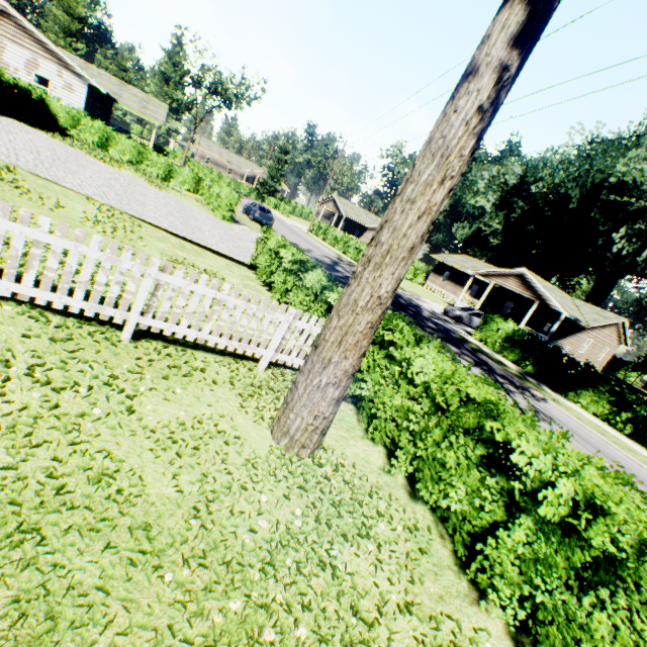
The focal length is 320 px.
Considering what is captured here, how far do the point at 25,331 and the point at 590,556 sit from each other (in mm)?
7143

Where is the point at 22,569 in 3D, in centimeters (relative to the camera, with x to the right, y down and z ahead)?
(-216, 176, 232)

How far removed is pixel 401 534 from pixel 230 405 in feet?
10.2

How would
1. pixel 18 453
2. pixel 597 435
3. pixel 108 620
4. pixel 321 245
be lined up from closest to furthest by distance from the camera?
pixel 108 620
pixel 18 453
pixel 597 435
pixel 321 245

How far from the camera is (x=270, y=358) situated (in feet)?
21.3

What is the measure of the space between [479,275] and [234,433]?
118ft

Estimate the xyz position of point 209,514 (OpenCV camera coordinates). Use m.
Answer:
(-1.20, 2.01, 3.42)

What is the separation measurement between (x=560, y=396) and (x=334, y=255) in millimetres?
22895

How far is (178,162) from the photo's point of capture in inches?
2451

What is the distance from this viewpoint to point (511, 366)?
760 inches

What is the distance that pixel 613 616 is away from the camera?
119 inches

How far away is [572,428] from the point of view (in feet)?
43.3

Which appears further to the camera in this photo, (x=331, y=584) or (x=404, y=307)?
(x=404, y=307)

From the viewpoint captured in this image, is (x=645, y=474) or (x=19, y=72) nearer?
(x=645, y=474)

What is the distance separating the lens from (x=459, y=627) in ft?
11.7

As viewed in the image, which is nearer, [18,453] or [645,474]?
[18,453]

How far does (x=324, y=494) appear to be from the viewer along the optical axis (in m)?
4.43

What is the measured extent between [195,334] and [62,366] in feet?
6.42

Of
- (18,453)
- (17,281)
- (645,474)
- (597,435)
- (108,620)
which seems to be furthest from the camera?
(597,435)

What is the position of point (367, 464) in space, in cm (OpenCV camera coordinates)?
(74, 237, 545)

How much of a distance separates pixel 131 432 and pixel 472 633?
450 cm

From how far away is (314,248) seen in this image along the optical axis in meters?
32.2

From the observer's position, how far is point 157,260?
15.8 feet
